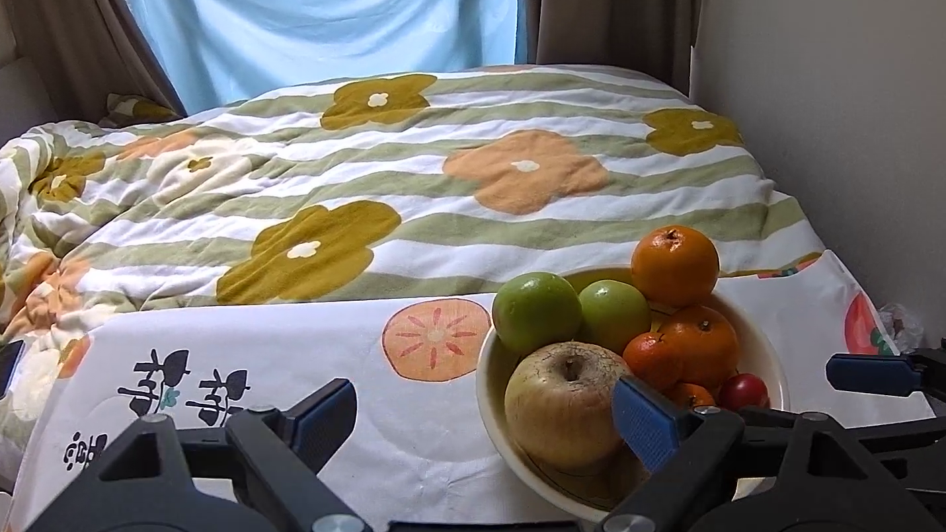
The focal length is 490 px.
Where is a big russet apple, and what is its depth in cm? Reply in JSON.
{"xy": [562, 401], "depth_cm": 23.7}
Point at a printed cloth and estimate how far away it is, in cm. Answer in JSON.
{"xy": [262, 345], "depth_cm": 35.4}
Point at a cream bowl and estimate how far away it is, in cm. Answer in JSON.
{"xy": [493, 404], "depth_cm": 27.4}
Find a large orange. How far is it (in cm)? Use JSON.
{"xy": [675, 266], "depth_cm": 29.7}
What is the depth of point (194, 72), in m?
1.342
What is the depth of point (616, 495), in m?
0.237
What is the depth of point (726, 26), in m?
1.060
